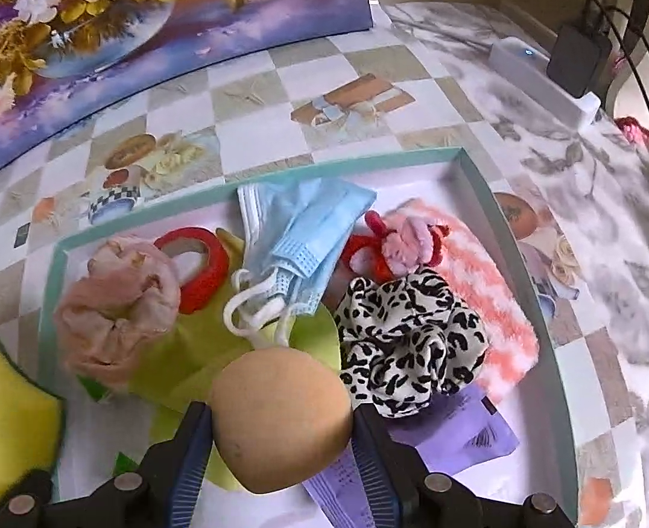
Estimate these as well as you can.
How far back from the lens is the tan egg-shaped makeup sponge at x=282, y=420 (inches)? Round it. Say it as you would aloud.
Four inches
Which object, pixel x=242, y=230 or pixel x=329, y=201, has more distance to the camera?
Pixel x=242, y=230
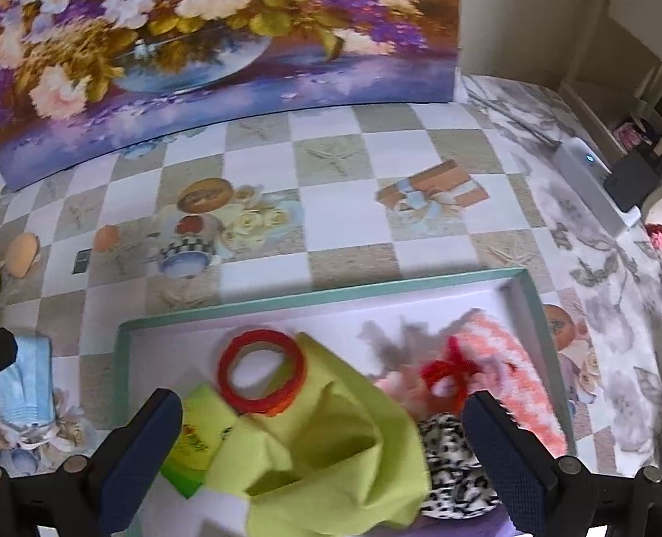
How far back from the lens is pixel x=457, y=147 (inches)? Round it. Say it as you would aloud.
Twelve inches
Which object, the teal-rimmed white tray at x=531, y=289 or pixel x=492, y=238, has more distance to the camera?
Pixel x=492, y=238
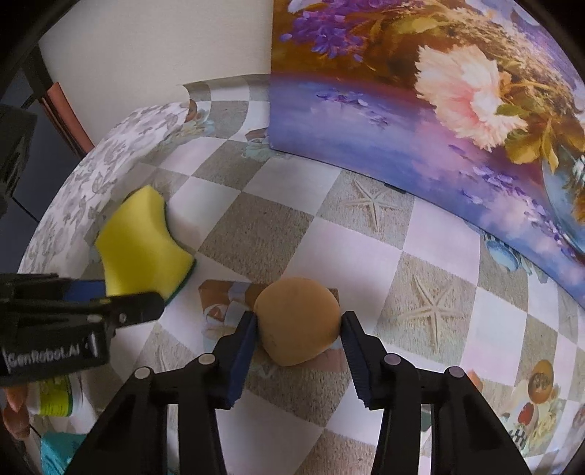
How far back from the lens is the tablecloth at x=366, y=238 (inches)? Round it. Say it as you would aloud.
Six inches
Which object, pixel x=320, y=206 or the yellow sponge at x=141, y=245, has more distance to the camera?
Pixel x=320, y=206
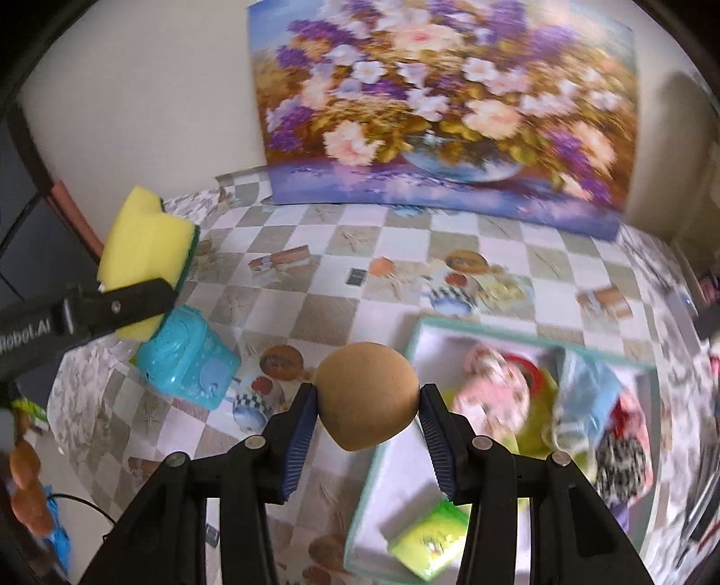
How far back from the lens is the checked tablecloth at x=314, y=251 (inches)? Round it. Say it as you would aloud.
Fourteen inches
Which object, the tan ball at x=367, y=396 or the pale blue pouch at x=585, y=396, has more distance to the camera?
The pale blue pouch
